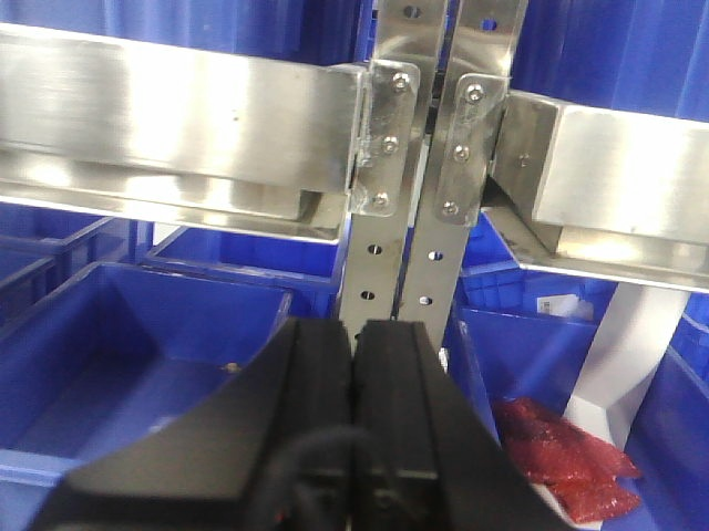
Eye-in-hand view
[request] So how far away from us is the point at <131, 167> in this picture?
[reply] The point at <131, 167> has a depth from the camera of 305 millimeters.
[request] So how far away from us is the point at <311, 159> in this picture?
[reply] The point at <311, 159> has a depth from the camera of 301 millimeters.
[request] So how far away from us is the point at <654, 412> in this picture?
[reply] The point at <654, 412> has a depth from the camera of 923 millimeters.
